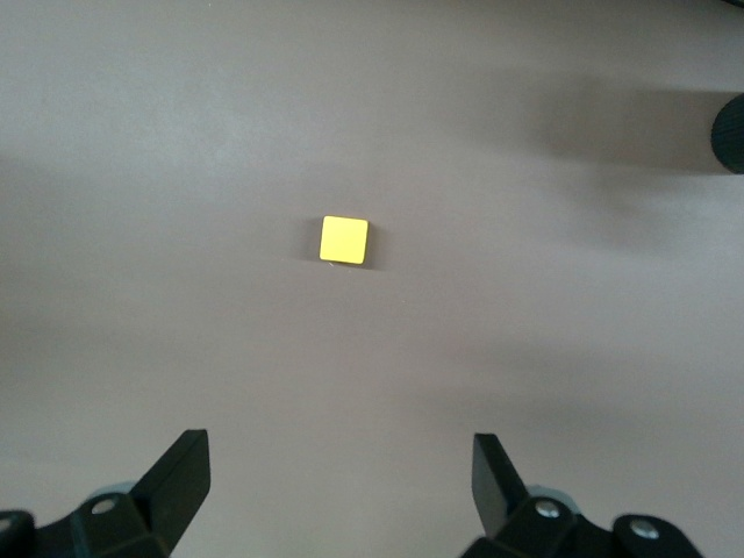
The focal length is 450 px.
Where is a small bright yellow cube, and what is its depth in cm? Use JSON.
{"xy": [344, 235], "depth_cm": 51.4}
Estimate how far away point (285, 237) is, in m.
0.56
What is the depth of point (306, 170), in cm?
55.0
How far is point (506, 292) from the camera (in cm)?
56.7
